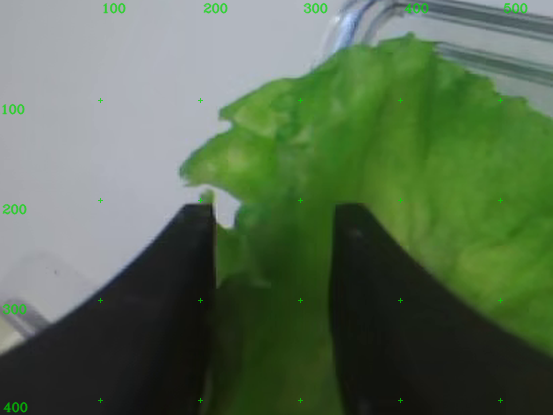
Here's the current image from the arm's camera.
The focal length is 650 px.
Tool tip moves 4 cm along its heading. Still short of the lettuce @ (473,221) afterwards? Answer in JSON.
{"answer": false}

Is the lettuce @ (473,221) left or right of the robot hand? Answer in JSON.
{"answer": "right"}

